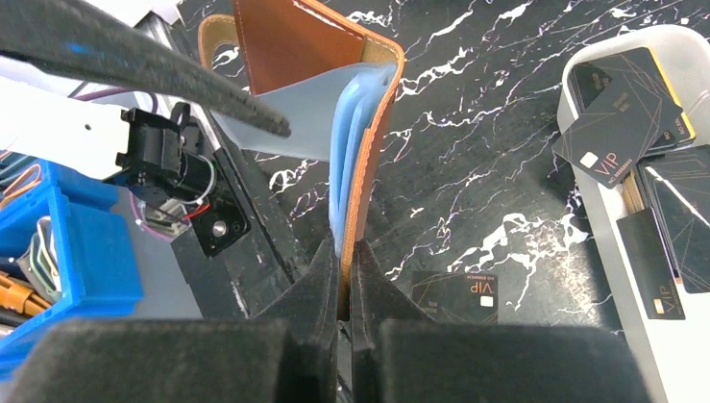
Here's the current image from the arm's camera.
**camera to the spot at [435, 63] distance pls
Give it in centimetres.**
47.3 centimetres

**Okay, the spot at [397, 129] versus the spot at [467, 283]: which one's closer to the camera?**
the spot at [467, 283]

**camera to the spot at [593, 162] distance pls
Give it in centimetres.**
31.9 centimetres

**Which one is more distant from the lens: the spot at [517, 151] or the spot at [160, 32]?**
the spot at [160, 32]

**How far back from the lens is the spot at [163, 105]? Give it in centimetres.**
57.8 centimetres

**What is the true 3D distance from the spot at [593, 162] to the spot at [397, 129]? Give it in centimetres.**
21.0 centimetres

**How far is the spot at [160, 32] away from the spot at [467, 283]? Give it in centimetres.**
59.9 centimetres

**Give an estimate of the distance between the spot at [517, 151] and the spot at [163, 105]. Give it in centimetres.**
46.8 centimetres

